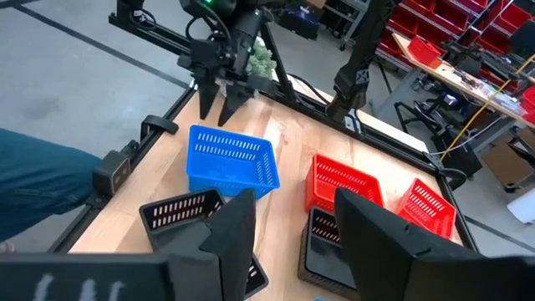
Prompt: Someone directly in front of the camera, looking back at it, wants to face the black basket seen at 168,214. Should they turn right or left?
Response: right

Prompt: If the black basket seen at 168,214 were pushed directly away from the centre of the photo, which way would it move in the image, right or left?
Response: left

